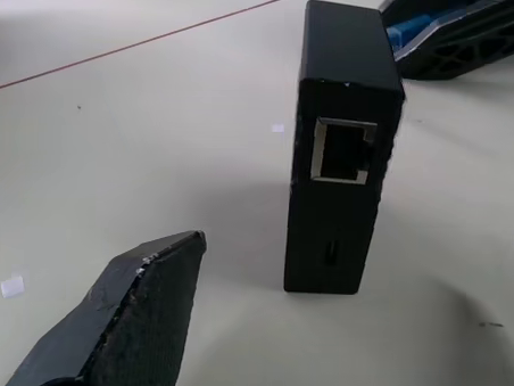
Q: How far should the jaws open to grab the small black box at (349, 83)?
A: 1.9 centimetres.
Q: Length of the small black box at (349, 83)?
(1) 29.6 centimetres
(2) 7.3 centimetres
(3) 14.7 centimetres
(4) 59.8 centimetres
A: 2
